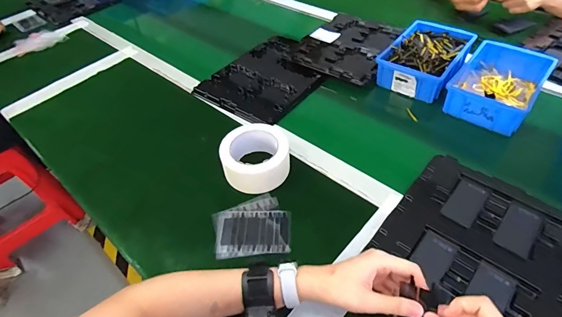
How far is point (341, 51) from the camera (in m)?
0.81
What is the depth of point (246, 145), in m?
0.54
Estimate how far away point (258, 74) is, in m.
0.75
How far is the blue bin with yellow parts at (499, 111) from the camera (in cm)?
66.5
